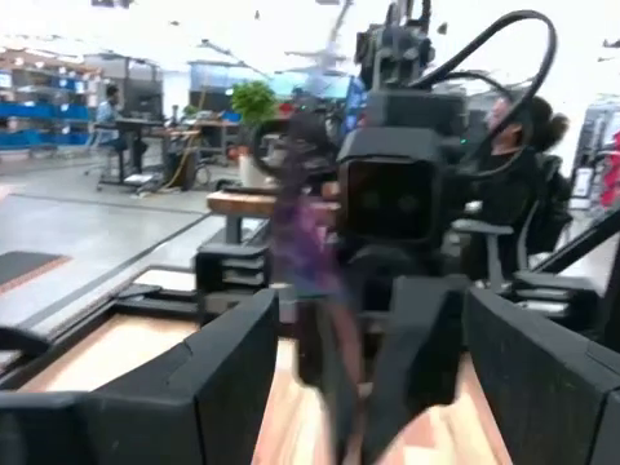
Check which of the surface at (150,225) and the surface at (523,318) is farther from the camera.

the surface at (150,225)

Which is further into the scene, the surface at (619,71) or the surface at (9,119)?

the surface at (9,119)

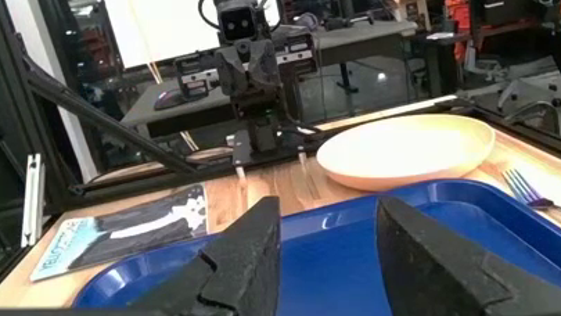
Check which of the surface at (557,117) and the surface at (423,241) is farther from the camera.

the surface at (557,117)

Which is further into the scene, the surface at (226,179) or the surface at (173,9)?

the surface at (173,9)

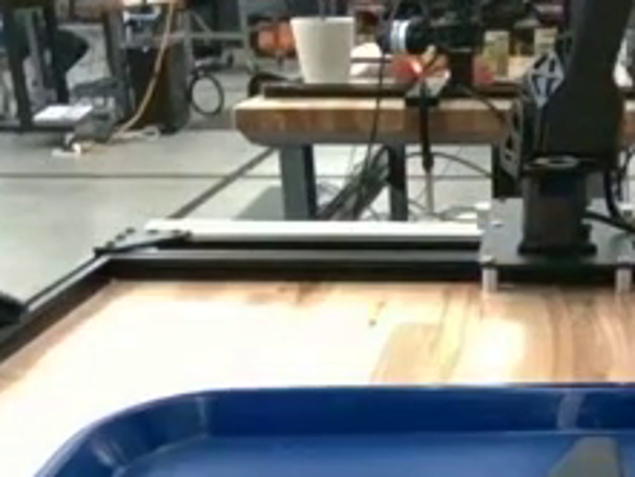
Check which of the surface at (199,329) and the surface at (432,403) is farther from the camera.

the surface at (199,329)

Which is further into the scene, the surface at (601,228) or the surface at (191,107)?

the surface at (191,107)

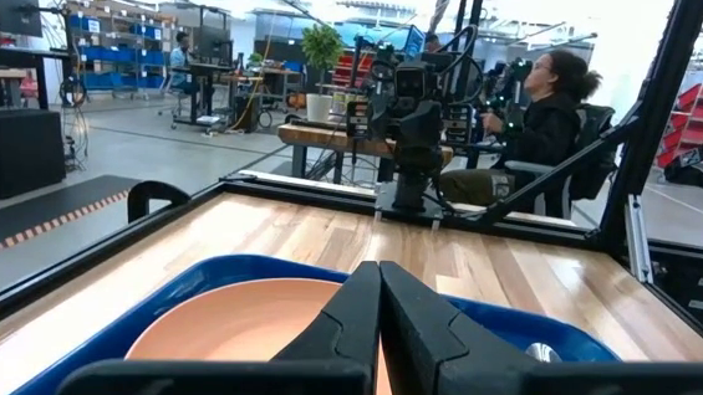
Check which of the surface at (528,254) and the surface at (432,19) is farther from the camera.

the surface at (432,19)

Which is further into the scene, the surface at (444,384) or the surface at (610,204)?

the surface at (610,204)

